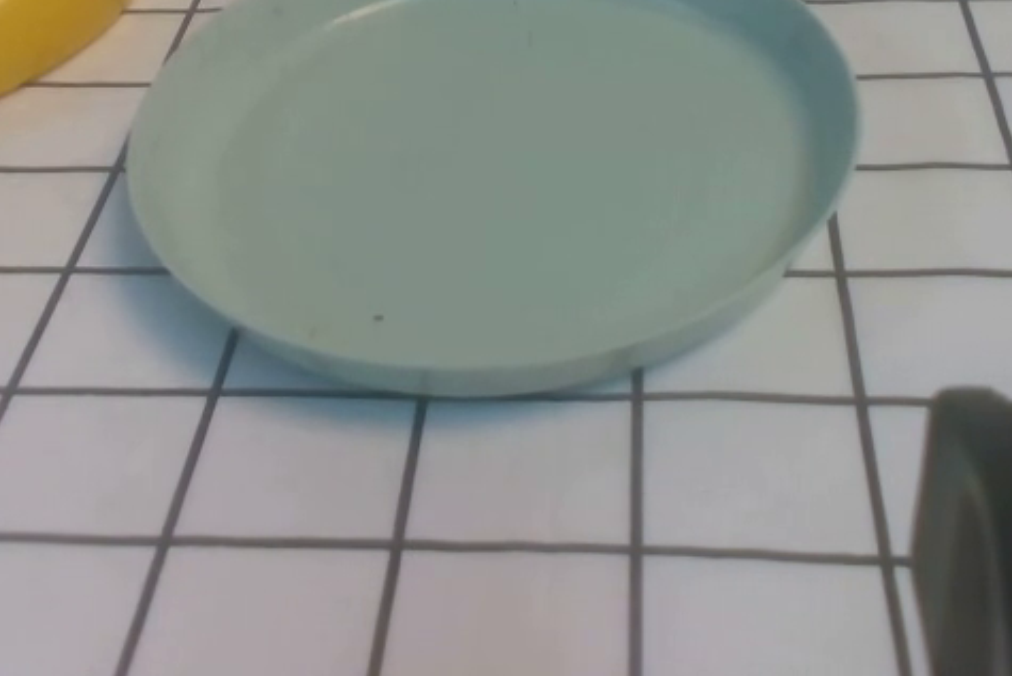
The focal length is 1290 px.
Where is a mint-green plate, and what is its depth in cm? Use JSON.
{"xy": [497, 156], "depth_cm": 36.9}
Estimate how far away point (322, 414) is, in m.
0.309
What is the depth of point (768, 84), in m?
0.384
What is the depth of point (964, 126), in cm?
37.3
